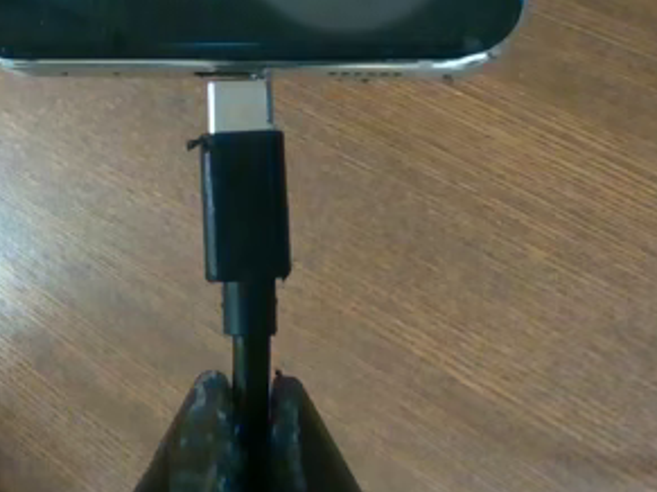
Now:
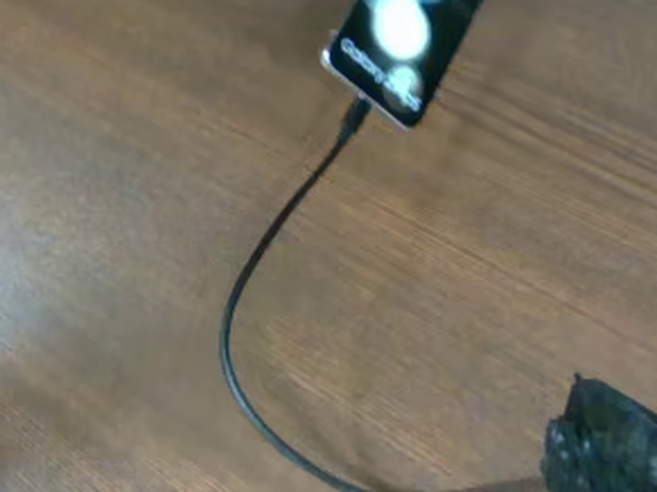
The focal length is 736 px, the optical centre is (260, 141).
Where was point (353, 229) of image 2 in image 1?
[510, 164]
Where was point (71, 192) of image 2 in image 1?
[118, 130]
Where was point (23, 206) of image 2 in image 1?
[59, 151]
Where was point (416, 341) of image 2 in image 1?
[613, 320]
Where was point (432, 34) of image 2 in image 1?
moved
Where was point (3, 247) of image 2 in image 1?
[41, 207]
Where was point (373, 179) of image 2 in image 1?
[534, 92]
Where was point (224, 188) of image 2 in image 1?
[324, 114]
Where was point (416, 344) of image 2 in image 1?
[613, 323]
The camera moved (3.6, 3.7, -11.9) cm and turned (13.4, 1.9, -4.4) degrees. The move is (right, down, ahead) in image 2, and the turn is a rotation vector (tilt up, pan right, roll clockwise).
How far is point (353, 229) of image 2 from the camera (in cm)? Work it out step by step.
Same point in image 1: (510, 164)
Lens distortion: small
With the camera's turn undone = (510, 164) rotated by (-13.4, -1.9, 4.4) degrees = (483, 359)
Shift in x = 483 - 353 = 130 px
Pixels from centre = 483 - 260 = 223 px
Depth = (focal length · move right - pixels from centre · move ahead) / shift = (736 · 3.6 - 223 · (-11.9)) / 130 = (2649.6 - (-2653.7)) / 130 = 5303.3 / 130 = 40.8 cm
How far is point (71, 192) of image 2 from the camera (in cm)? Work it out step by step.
Same point in image 1: (118, 130)
Lens distortion: small
With the camera's turn undone = (118, 130) rotated by (-13.4, -1.9, 4.4) degrees = (83, 293)
Shift in y = 293 - 192 = 101 px
Pixels from centre = 293 - 141 = 152 px
Depth = (focal length · move down - pixels from centre · move ahead) / shift = (736 · 3.7 - 152 · (-11.9)) / 101 = (2723.2 - (-1808.8)) / 101 = 4532 / 101 = 44.9 cm
